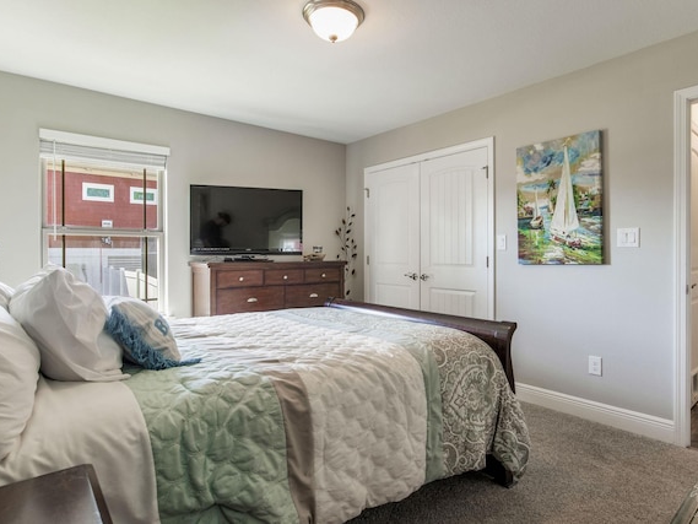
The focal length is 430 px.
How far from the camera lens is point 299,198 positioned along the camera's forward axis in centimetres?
444

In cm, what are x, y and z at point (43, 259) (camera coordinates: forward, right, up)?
(335, -230, 2)

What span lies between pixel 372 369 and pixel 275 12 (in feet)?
6.23

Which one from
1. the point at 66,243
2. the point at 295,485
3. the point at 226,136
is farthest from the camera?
the point at 226,136

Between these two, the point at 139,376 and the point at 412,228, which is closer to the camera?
the point at 139,376

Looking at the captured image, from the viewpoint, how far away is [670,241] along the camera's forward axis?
8.11 ft

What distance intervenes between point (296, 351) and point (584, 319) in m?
2.17

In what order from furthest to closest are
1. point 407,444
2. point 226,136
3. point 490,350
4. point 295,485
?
1. point 226,136
2. point 490,350
3. point 407,444
4. point 295,485

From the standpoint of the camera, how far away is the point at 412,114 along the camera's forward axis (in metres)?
3.91

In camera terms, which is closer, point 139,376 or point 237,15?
point 139,376

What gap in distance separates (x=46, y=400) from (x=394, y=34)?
2.39 m

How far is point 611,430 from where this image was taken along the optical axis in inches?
105

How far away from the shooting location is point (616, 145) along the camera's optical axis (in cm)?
271

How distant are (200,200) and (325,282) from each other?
1.36 m

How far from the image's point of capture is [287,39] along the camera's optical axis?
256 centimetres

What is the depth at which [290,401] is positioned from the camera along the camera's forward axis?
136 centimetres

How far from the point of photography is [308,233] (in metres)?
4.71

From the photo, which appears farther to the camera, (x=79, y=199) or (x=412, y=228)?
(x=412, y=228)

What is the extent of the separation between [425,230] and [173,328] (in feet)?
8.36

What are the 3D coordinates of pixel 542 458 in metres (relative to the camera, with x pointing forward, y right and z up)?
(2.26, 1.04, -1.05)

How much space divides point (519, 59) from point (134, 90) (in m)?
2.84

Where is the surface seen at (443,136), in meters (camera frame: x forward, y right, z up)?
(3.86, 0.86, 1.13)

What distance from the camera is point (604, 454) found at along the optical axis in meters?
2.32
